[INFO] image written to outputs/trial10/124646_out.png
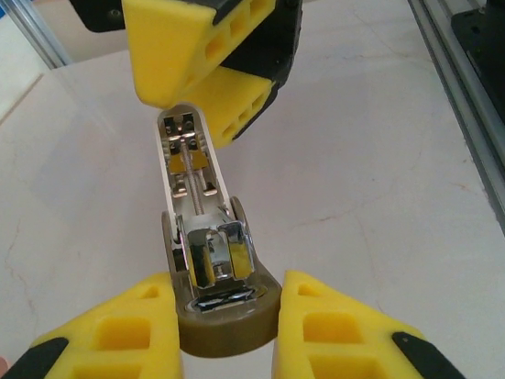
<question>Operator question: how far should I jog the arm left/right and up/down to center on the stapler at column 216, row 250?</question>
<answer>left by 0.3 cm, then up by 1.3 cm</answer>
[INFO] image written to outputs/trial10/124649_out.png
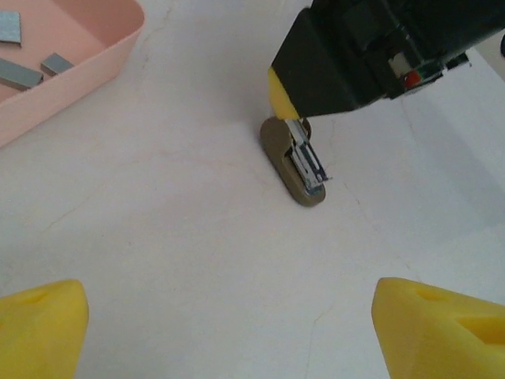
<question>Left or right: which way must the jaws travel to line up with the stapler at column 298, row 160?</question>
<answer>right</answer>
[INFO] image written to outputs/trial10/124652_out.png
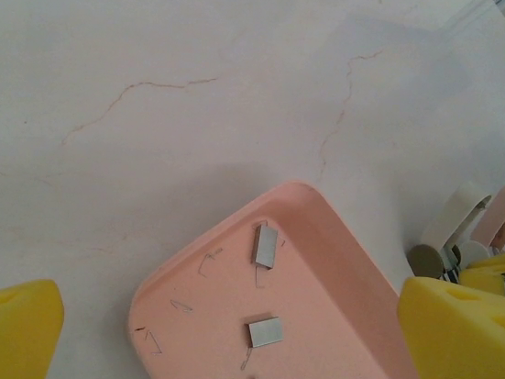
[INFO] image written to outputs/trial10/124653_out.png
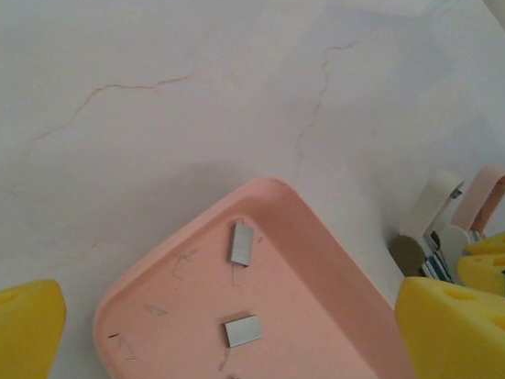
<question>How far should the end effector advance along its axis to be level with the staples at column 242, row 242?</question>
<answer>about 11.0 cm</answer>
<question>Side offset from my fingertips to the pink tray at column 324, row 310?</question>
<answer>right by 6.2 cm</answer>
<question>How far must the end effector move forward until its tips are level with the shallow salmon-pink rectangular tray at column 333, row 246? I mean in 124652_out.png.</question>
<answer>about 10.6 cm</answer>
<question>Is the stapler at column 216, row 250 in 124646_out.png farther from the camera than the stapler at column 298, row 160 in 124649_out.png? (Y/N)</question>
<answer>N</answer>
